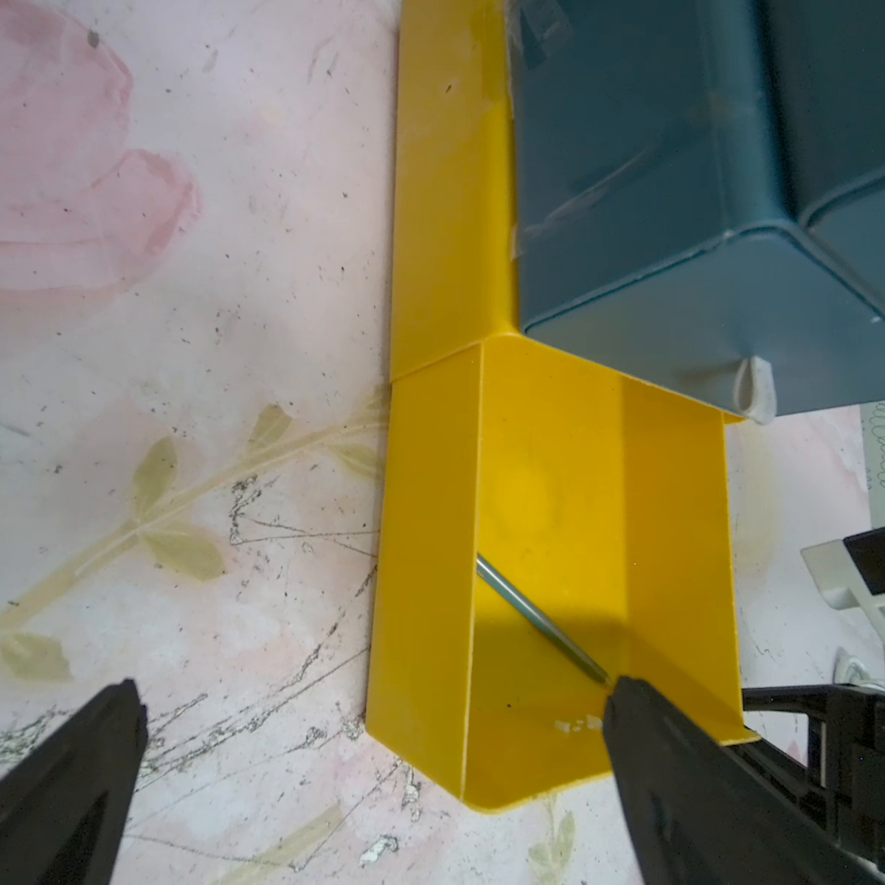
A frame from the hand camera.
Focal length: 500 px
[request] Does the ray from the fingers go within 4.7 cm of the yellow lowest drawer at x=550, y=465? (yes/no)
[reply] no
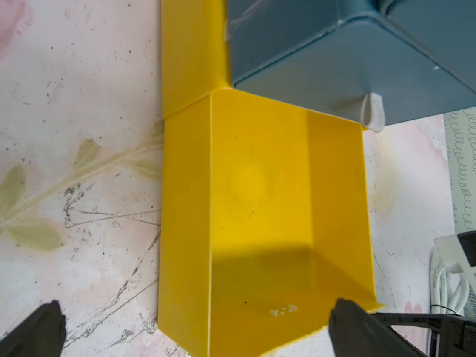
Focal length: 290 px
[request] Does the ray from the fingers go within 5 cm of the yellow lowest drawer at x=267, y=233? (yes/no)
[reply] no
